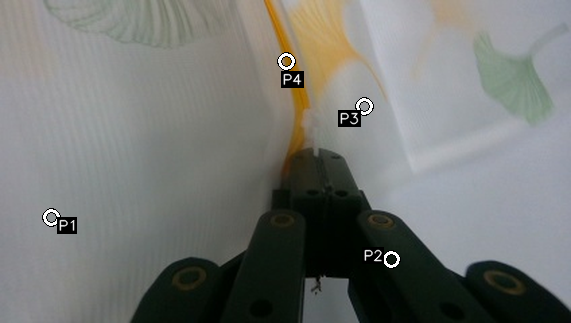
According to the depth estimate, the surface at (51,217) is 4 in from the camera.
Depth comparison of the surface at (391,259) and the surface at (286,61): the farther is the surface at (286,61).
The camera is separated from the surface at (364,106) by 5 in.
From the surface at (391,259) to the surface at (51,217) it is 4 in.
